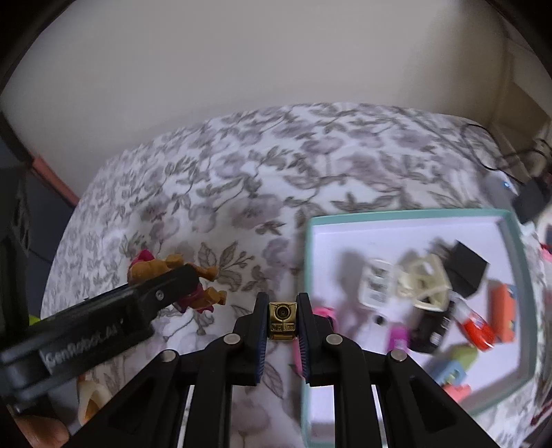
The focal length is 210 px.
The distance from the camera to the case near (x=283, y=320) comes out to 10.6 centimeters.
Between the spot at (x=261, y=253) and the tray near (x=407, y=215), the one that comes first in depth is the tray near (x=407, y=215).
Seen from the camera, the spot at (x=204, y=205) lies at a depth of 30.8 centimeters.
